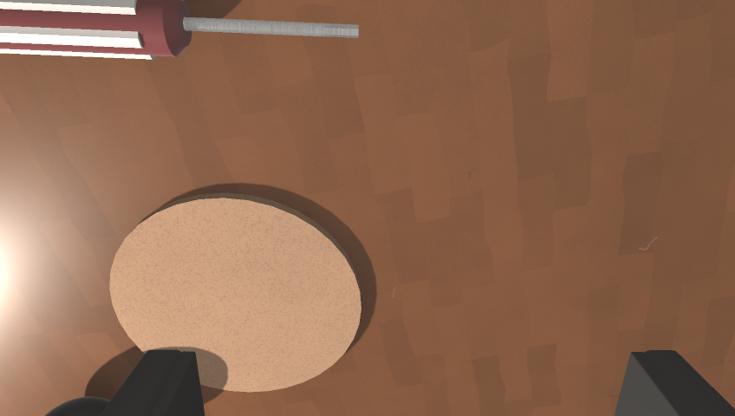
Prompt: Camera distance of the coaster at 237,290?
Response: about 0.197 m

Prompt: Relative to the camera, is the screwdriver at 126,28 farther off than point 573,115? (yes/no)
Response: no

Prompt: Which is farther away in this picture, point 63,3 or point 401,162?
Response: point 401,162

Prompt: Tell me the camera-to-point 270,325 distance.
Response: about 0.206 m

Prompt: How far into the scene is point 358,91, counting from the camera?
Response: about 0.163 m

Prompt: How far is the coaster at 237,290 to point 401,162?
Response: about 0.083 m

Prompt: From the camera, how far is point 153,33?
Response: about 0.135 m

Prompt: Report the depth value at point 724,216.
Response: about 0.188 m

